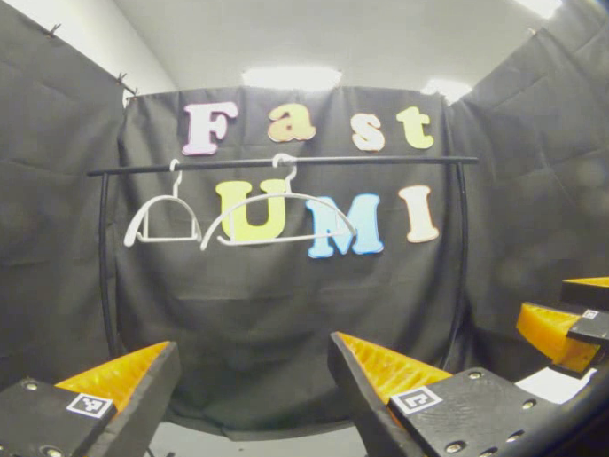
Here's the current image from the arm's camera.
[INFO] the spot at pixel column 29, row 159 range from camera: 64.0 centimeters.
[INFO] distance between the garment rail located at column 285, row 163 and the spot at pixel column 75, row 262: 101.5 centimeters.
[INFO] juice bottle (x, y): Juice bottle not visible.
